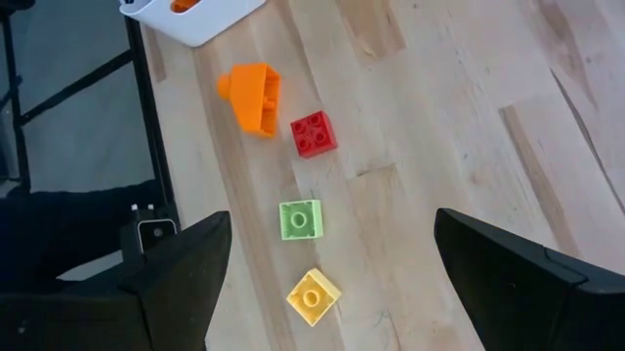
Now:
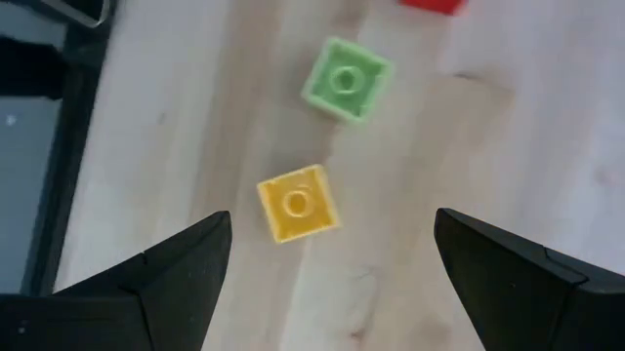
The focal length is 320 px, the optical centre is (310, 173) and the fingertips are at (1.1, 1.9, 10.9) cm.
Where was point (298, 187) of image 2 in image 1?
[307, 289]
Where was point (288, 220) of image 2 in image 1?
[312, 310]
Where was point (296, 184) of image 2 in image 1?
[305, 288]
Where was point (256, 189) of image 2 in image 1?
[287, 301]
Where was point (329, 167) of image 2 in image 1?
[321, 264]
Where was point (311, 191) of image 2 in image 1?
[314, 287]
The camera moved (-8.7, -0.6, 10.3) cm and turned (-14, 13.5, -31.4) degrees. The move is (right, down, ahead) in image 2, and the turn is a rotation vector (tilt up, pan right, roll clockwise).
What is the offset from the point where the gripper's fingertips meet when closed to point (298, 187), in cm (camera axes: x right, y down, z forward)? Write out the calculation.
Match in image 1: (307, 289)
Lens distortion: small
With the camera's turn undone = (307, 289) rotated by (14, -13.5, 31.4) degrees = (196, 175)
Parallax in x = 196 - 298 = -102 px
Pixels from centre = 196 - 310 = -114 px
Depth = (focal length * move right - pixels from centre * move ahead) / parallax = (320 * (-8.7) - (-114) * 10.3) / (-102) = (-2784 - (-1174.2)) / (-102) = -1609.8 / (-102) = 15.8 cm
Right of the camera = (x - centre x) * depth / focal length = (298 - 310) * 15.8 / 320 = -0.6 cm
Down from the camera = (y - centre y) * depth / focal length = (187 - 173) * 15.8 / 320 = 0.7 cm
Offset = (right, down, depth) - fingertips = (-0.6, 0.7, 15.8) - (1.1, 1.9, 10.9) = (-1.7, -1.2, 4.9) cm
Would closing now pinch that exact spot? no
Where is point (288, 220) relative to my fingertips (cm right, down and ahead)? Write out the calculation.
Match in image 1: (312, 310)
Lens distortion: small
With the camera's turn undone = (312, 310) rotated by (14, -13.5, 31.4) degrees = (190, 194)
Parallax in x = 190 - 288 = -98 px
Pixels from centre = 190 - 310 = -120 px
Depth = (focal length * move right - pixels from centre * move ahead) / parallax = (320 * (-8.7) - (-120) * 10.3) / (-98) = (-2784 - (-1236)) / (-98) = -1548 / (-98) = 15.8 cm
Right of the camera = (x - centre x) * depth / focal length = (288 - 310) * 15.8 / 320 = -1.1 cm
Down from the camera = (y - centre y) * depth / focal length = (220 - 173) * 15.8 / 320 = 2.3 cm
Offset = (right, down, depth) - fingertips = (-1.1, 2.3, 15.8) - (1.1, 1.9, 10.9) = (-2.2, 0.4, 4.9) cm
Would closing now pinch that exact spot? no
